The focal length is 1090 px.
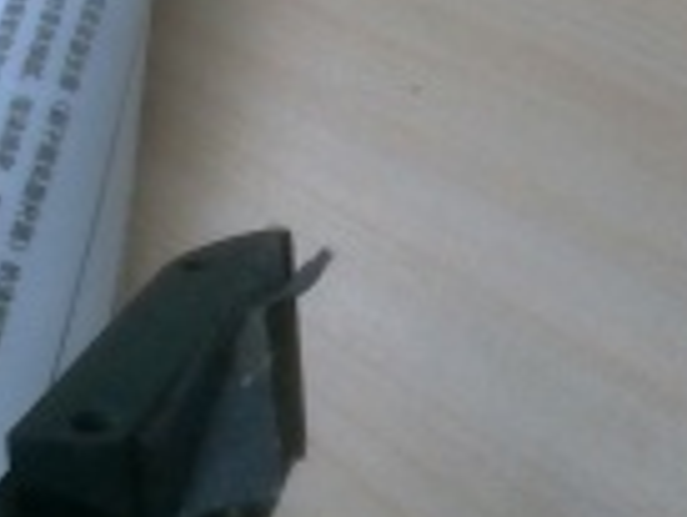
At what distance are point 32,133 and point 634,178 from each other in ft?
0.258

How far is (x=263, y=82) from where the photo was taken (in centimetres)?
17.4

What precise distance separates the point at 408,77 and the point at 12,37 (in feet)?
0.186

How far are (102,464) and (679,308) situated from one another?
0.094m

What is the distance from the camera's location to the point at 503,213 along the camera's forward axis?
15.3 cm

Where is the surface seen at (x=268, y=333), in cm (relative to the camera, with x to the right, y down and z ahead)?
(-0.5, 0.6, 8.7)

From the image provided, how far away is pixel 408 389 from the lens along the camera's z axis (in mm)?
144

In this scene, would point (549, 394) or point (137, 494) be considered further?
point (549, 394)

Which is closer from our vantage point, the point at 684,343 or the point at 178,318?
the point at 178,318

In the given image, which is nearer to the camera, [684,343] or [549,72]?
[684,343]

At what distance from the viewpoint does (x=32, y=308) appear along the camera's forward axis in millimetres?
133

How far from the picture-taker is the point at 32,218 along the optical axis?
0.444 feet

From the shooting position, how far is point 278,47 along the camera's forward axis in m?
0.177

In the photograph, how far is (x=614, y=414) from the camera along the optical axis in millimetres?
135

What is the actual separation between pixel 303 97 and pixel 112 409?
0.107 meters

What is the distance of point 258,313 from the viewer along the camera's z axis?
85 mm

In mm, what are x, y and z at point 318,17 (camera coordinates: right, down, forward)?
(-3, -39, 178)
